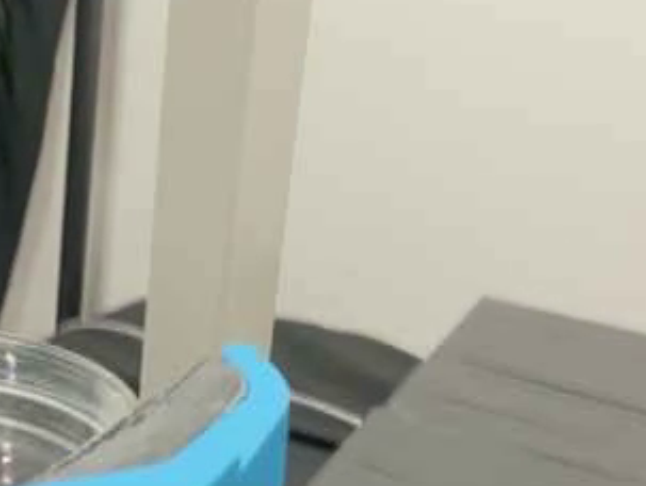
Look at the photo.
Q1. How far does the camera sit from pixel (x=314, y=192)?
A1. ~114.2 cm

Q2. Would pixel (x=3, y=216) be farther from the viewpoint than pixel (x=361, y=109)? Write 1 for yes and 0 for no.
A2. 1

Q3. What distance is there between pixel (x=399, y=11) and pixel (x=361, y=109)?
A3. ~11.2 cm

Q4. Pixel (x=630, y=452) and pixel (x=615, y=386): distance?
A4. ~10.0 cm

Q5. Is the distance from the camera to pixel (x=630, y=452) greater than the distance to pixel (x=615, y=386)? Write 1 for yes and 0 for no.
A5. 0

